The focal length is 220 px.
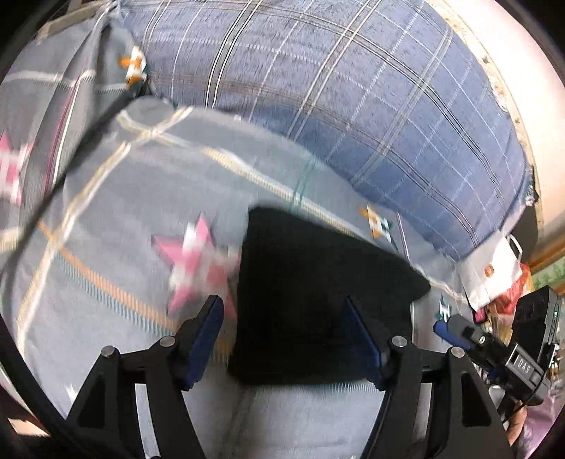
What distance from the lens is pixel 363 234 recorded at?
1.080 ft

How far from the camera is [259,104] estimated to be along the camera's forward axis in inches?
12.03

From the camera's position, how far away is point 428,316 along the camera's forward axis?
0.328 meters

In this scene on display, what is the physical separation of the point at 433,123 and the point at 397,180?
14.8cm

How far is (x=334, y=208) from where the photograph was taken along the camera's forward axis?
0.326 m

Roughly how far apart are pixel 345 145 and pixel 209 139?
0.767ft

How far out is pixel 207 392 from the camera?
151 mm

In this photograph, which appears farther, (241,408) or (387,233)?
(387,233)

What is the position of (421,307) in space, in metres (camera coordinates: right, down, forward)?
(0.256, 0.120, 0.325)

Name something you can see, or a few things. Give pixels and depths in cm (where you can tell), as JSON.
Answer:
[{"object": "large blue plaid pillow", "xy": [352, 106], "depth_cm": 29.7}, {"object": "black pants", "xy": [310, 300]}, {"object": "grey star-patterned bedspread", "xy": [123, 219], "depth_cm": 17.9}, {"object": "white paper bag", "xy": [490, 275]}]

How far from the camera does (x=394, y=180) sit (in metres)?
0.391

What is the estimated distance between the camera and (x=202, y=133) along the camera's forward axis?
0.277 m

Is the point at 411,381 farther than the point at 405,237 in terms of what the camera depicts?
No

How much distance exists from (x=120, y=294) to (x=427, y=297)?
47.9 cm

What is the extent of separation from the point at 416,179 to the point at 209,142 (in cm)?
40.0

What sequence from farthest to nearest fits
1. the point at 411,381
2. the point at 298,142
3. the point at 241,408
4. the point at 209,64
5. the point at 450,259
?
1. the point at 450,259
2. the point at 298,142
3. the point at 209,64
4. the point at 241,408
5. the point at 411,381

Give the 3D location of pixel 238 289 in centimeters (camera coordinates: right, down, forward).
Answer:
(-4.1, 4.5, 20.0)

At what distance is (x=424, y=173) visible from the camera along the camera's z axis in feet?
1.205
